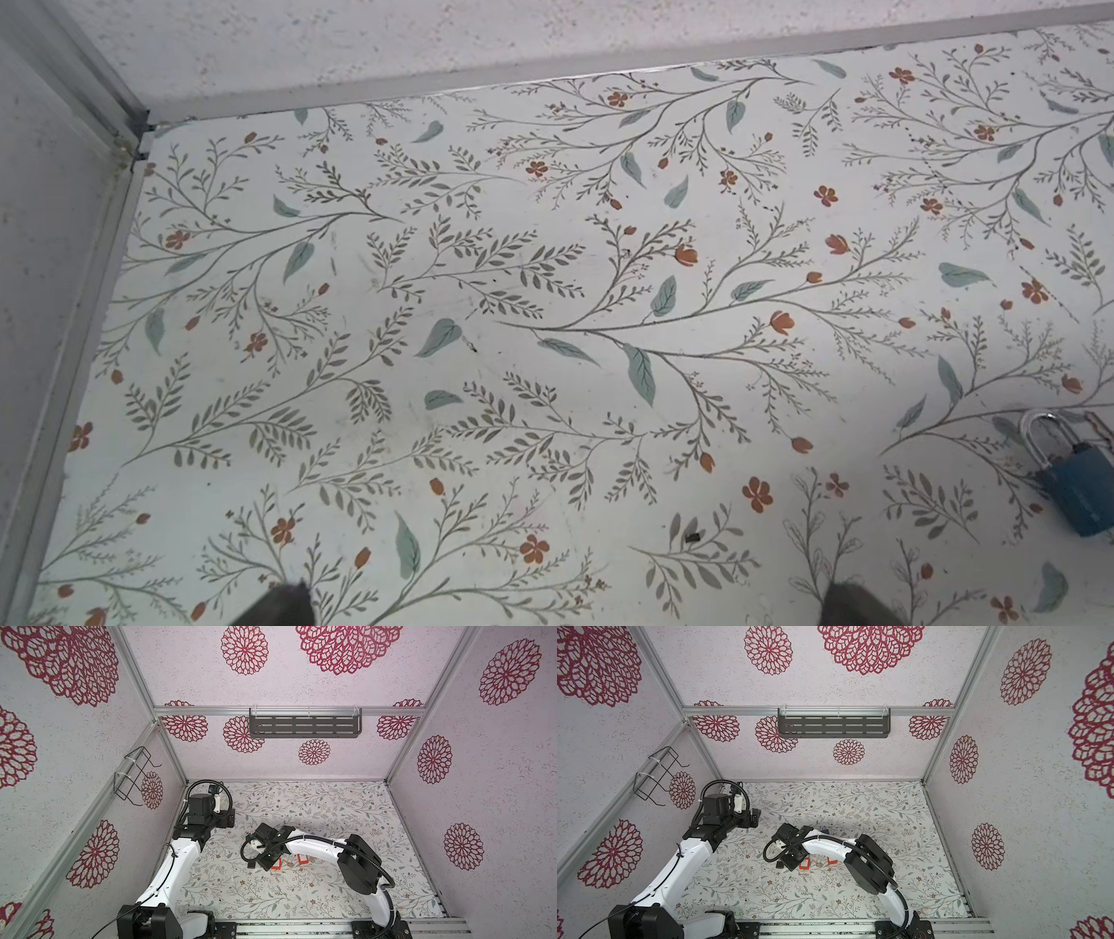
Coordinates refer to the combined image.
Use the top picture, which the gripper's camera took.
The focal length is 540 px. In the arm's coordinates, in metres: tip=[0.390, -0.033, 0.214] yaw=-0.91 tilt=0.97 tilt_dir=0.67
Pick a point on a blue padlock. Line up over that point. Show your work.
Blue padlock: pixel (1089, 487)
Where the gripper would land: (567, 621)
Gap right in the picture: about 0.282 m
Gap up in the picture: about 0.056 m
Picture right, in the arm's axes = (cos(yaw), sin(yaw)) = (cos(-0.91), sin(-0.91)) = (0.614, -0.790)
Picture up, in the arm's axes = (-sin(yaw), cos(yaw)) = (0.790, 0.614)
Move = gap right * picture right + gap up * picture up = 0.282 * (0.614, -0.790) + 0.056 * (0.790, 0.614) = (0.217, -0.188) m
Target = tip + move = (0.390, -0.033) + (0.217, -0.188) = (0.607, -0.221) m
Length of the move = sqrt(0.217^2 + (-0.188)^2) = 0.287 m
Lined up before moving (within 0.02 m)? 0.287 >= 0.02, so no
